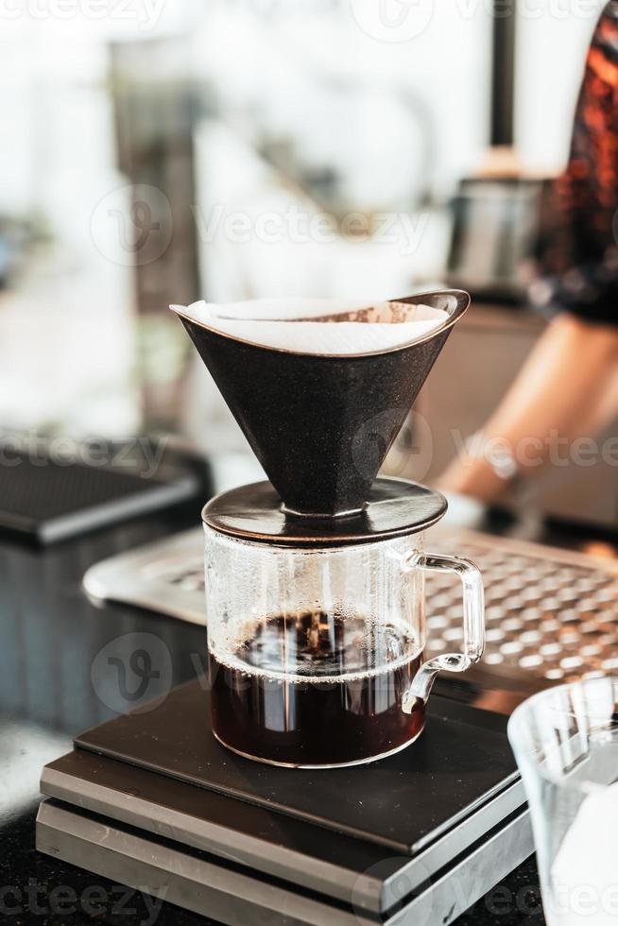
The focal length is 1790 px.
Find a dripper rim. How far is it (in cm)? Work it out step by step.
Location: (411, 300)
Edge pixels: (181, 317), (465, 312)
Size in pixels = sqrt((465 - 181)^2 + (317 - 312)^2) = 284 px
Real size ≈ 12.3 cm
Depth = focal length * real size / size in pixels = 1790 * 12.3 / 284 = 77.5 cm
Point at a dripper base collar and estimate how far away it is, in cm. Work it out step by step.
Location: (321, 531)
Edge pixels: (202, 520), (444, 512)
Size in pixels = sqrt((444 - 202)^2 + (520 - 512)^2) = 242 px
Real size ≈ 10.4 cm
Depth = focal length * real size / size in pixels = 1790 * 10.4 / 242 = 76.9 cm
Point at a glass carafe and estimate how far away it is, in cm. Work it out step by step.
Location: (325, 646)
Edge pixels: (210, 669), (482, 614)
Size in pixels = sqrt((482 - 210)^2 + (669 - 614)^2) = 278 px
Real size ≈ 11.8 cm
Depth = focal length * real size / size in pixels = 1790 * 11.8 / 278 = 76.0 cm
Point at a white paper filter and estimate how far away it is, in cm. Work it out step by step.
Location: (314, 331)
Edge pixels: (172, 310), (438, 327)
Size in pixels = sqrt((438 - 172)^2 + (327 - 310)^2) = 267 px
Real size ≈ 11.2 cm
Depth = focal length * real size / size in pixels = 1790 * 11.2 / 267 = 75.1 cm
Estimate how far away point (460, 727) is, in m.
0.816
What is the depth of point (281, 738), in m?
0.770
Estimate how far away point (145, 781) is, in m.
0.782
